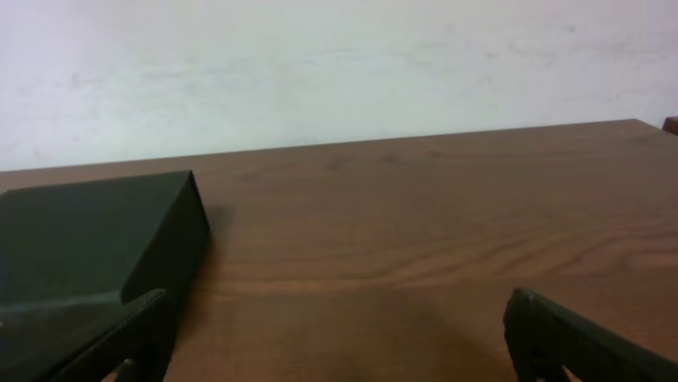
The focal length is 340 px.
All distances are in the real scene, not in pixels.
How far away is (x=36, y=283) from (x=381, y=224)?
0.312 m

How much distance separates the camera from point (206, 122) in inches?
23.94

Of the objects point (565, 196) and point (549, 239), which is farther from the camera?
point (565, 196)

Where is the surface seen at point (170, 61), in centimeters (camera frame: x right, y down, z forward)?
(-27.0, -20.9, 55.6)

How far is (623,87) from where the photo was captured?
0.587m

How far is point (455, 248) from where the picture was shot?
35.8 cm

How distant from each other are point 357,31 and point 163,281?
1.477ft

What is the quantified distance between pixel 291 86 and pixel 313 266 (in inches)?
13.53

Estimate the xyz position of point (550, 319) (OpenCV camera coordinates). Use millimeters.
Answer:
(48, 29, 76)

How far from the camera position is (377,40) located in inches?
21.49

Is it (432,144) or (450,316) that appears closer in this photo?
(450,316)

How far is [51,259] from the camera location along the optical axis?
0.852ft

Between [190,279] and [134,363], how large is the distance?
0.911ft

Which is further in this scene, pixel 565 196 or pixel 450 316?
pixel 565 196

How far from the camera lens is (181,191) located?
0.337m

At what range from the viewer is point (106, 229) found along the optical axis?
28.9cm

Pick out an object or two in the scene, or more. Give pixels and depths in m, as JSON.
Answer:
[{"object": "container", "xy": [95, 244], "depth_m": 0.271}]

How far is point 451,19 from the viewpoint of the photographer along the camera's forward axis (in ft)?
1.747
